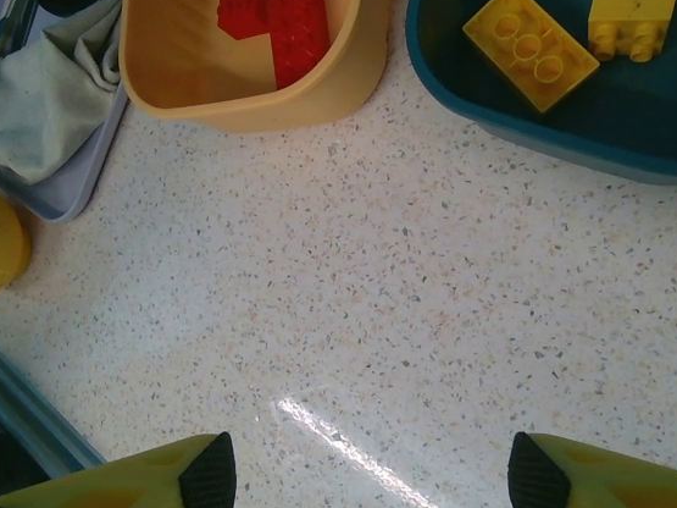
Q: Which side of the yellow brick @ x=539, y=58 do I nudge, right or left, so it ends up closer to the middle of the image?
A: right
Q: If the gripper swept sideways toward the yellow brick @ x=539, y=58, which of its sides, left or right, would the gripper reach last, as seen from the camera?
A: right
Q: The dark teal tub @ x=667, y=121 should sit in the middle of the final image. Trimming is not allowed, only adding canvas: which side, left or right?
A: right
